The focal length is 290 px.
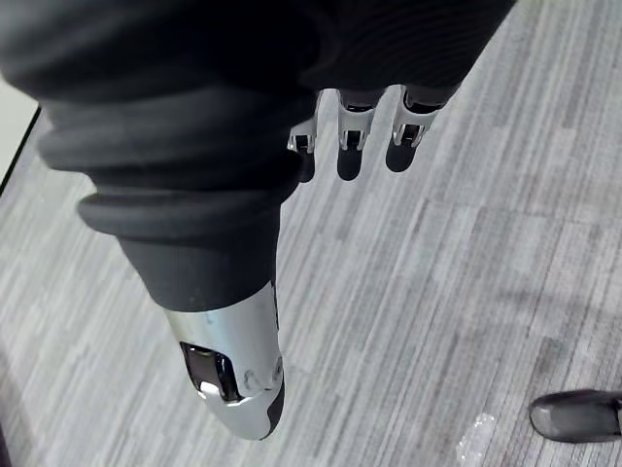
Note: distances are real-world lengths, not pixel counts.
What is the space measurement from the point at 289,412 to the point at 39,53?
794mm

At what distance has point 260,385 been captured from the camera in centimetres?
23.4

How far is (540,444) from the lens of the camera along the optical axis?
493mm

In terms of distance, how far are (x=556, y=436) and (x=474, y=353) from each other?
0.544 ft

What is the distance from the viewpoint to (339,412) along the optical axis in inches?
26.23

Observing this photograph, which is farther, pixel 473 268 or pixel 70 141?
pixel 473 268

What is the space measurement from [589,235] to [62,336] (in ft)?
6.39

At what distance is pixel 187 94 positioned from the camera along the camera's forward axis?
86 mm

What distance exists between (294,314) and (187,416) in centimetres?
46.3

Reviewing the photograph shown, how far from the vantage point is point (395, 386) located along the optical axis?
62.8cm

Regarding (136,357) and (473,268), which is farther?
(136,357)

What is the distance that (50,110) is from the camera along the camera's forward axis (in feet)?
0.30

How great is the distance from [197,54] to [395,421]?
70.9cm

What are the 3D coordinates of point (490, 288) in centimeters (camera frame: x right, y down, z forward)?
(38.5, 9.0, 60.1)

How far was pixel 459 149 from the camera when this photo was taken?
2.369 ft

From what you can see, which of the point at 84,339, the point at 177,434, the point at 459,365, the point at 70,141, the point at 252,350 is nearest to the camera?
the point at 70,141

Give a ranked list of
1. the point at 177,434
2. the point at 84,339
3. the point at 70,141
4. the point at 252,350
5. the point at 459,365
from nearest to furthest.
the point at 70,141, the point at 252,350, the point at 459,365, the point at 177,434, the point at 84,339

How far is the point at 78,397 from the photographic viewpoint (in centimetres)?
117.6

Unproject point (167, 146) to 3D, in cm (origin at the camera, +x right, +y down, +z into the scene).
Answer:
(-4.3, -3.1, 9.3)

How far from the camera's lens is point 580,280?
536mm

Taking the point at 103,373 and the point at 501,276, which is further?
the point at 103,373

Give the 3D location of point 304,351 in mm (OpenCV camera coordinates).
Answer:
(5, 277, 757)

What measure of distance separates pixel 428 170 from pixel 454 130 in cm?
12.0
